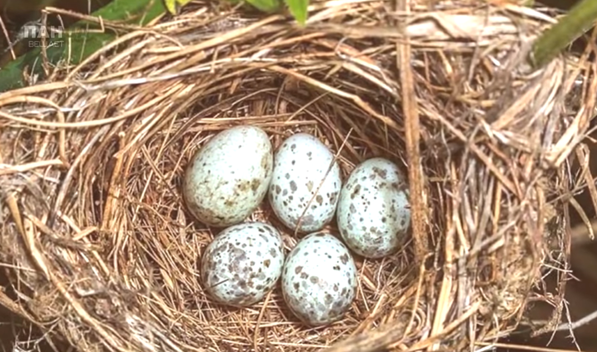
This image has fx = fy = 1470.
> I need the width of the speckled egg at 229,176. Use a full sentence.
The speckled egg at 229,176 is approximately 1.6 cm in width.
